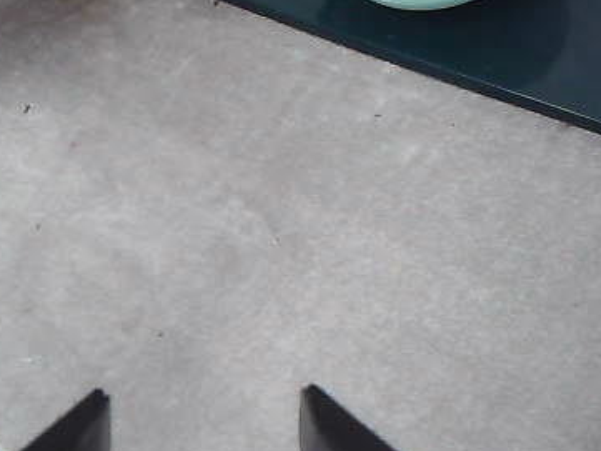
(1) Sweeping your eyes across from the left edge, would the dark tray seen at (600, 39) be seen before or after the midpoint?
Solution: After.
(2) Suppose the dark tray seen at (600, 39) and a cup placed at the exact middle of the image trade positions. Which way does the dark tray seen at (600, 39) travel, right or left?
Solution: Left.
